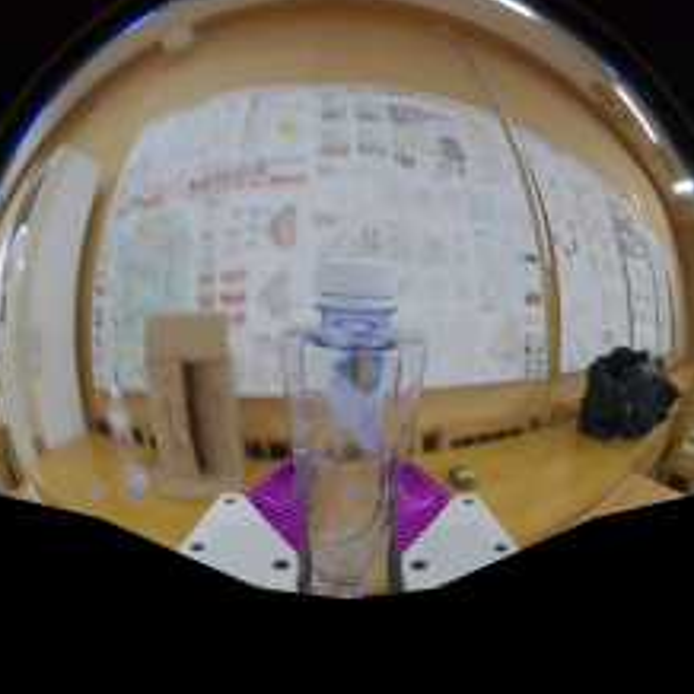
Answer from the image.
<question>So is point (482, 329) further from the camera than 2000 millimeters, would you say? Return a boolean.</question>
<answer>False</answer>
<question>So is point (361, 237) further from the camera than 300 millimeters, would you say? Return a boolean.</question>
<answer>True</answer>
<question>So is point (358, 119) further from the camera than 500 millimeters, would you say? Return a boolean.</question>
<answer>True</answer>
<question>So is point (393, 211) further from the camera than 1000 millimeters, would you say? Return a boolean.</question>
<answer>False</answer>
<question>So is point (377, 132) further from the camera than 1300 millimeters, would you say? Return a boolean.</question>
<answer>False</answer>
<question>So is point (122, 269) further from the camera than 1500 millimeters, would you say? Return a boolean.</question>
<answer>False</answer>
